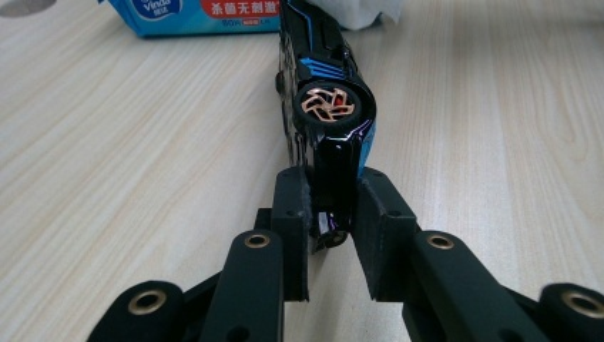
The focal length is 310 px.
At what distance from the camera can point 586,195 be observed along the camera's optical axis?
15.2 centimetres

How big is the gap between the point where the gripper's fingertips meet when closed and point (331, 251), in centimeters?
3.6

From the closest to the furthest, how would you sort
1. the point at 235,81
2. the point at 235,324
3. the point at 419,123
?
the point at 235,324 → the point at 419,123 → the point at 235,81

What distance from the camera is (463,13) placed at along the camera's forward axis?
261mm

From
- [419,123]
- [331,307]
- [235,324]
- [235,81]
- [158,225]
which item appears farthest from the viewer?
[235,81]

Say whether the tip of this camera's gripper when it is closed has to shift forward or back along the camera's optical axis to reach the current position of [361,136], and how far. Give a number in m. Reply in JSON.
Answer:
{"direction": "back", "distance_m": 0.035}

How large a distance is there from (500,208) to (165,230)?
0.161 m

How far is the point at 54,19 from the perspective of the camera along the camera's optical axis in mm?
273

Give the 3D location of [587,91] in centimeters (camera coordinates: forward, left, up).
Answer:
(19.8, -18.4, 5.1)

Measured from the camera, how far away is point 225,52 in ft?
0.770

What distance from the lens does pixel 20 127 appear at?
0.190 metres

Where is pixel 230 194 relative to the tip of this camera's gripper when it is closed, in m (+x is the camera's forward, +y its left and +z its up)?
(0.043, 0.046, -0.004)

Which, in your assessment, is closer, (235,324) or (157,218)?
(235,324)

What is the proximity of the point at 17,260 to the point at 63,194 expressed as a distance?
0.035 m

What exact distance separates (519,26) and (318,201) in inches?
10.50

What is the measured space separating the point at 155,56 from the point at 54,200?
0.128 m

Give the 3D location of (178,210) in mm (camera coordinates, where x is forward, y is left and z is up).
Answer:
(152, 61, -19)

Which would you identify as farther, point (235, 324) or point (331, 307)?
point (331, 307)

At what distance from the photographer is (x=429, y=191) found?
15.5cm

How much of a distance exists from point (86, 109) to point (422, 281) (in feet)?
0.733

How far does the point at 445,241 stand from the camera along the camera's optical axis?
69 millimetres

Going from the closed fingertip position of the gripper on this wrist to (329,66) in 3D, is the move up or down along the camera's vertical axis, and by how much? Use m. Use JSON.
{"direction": "up", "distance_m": 0.040}

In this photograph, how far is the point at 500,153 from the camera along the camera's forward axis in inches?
6.66

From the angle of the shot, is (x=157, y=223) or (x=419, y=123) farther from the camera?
(x=419, y=123)

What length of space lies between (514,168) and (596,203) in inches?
1.45

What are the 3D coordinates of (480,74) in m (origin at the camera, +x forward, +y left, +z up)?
(0.211, -0.123, 0.066)

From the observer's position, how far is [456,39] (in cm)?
23.8
